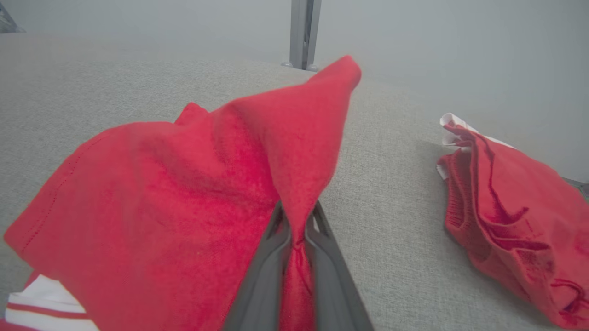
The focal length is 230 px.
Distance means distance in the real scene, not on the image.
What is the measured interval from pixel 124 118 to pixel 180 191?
0.159m

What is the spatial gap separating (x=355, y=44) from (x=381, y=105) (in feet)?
1.178

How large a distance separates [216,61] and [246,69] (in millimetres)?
51

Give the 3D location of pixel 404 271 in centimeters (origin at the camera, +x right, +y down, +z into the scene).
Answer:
(8.2, 6.6, 16.7)

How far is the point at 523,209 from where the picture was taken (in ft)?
0.471

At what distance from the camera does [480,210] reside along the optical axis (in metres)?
0.149

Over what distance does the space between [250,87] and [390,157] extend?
19.7 cm

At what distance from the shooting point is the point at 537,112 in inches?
22.10

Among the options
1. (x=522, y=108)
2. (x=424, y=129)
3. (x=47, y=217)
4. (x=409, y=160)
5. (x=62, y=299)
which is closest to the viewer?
(x=62, y=299)

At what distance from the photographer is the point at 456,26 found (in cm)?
48.3

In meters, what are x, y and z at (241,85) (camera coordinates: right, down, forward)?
(-0.070, -0.131, 0.299)

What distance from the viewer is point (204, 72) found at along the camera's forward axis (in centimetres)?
31.6

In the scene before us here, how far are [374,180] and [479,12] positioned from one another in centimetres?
53.2

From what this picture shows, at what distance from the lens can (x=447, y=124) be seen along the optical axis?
0.692ft

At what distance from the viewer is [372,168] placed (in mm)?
225

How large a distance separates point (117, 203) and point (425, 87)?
27.56 inches

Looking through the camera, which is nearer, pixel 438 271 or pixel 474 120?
pixel 438 271

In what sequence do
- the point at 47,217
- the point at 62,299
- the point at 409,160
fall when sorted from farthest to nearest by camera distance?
the point at 409,160 → the point at 47,217 → the point at 62,299

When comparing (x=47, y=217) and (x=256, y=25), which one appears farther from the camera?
(x=256, y=25)

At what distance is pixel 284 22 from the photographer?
0.561 m

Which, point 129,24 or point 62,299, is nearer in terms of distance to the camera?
point 62,299

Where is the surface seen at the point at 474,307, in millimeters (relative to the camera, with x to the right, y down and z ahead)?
(129, 89, 157)

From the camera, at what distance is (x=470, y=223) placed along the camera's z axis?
16.7 centimetres
